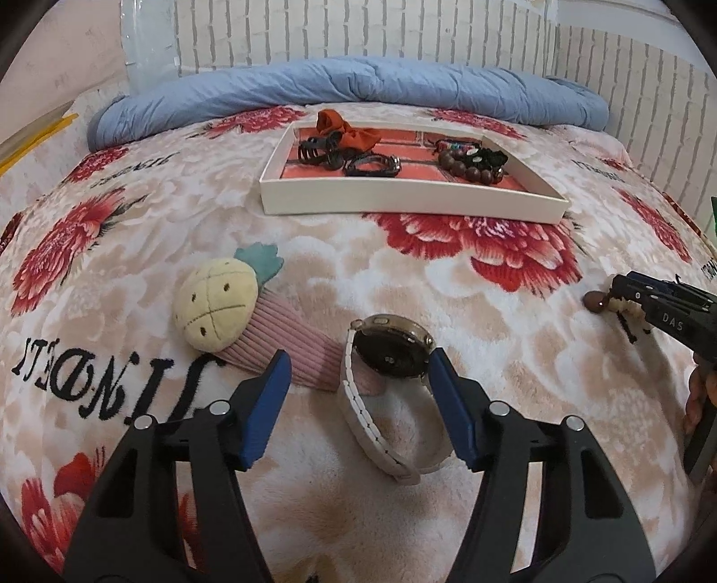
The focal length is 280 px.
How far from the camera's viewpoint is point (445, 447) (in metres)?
0.110

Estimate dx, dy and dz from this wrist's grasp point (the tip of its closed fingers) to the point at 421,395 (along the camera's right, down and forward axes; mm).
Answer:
(33, 23, 4)

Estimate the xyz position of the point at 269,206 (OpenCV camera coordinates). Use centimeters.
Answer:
(-7.9, -6.9, 22.9)

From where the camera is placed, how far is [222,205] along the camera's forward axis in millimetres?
248

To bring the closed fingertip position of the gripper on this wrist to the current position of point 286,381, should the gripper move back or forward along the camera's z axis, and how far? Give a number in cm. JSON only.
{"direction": "back", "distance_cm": 2.3}

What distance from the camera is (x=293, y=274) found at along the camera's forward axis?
191 millimetres

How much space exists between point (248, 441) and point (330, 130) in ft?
1.186

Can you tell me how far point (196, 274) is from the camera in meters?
0.140

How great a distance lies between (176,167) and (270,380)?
434mm

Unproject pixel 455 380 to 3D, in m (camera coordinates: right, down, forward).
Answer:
(0.034, 0.033, 0.089)

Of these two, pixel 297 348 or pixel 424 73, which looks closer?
pixel 297 348

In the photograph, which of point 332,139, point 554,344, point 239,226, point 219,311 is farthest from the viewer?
point 332,139

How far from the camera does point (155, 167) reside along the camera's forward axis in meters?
0.367

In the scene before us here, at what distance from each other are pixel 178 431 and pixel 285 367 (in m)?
0.053

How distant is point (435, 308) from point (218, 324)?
12.9cm

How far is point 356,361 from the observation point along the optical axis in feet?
0.463

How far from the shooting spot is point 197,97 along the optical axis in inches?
22.11

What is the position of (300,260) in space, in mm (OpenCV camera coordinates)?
(-43, -19, 201)

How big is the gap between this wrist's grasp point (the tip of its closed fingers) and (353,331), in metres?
0.013

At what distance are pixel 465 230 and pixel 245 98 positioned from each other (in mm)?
721

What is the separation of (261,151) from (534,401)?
0.433 metres

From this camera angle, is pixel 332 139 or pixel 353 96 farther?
pixel 353 96

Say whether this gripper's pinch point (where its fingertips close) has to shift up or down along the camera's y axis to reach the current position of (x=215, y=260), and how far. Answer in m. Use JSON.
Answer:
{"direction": "up", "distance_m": 0.050}

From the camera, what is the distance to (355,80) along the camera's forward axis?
0.628 meters

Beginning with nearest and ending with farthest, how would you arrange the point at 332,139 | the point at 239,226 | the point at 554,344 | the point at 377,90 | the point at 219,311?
the point at 219,311, the point at 554,344, the point at 239,226, the point at 332,139, the point at 377,90

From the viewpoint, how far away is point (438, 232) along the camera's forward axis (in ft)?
0.776

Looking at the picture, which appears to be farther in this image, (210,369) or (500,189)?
(500,189)
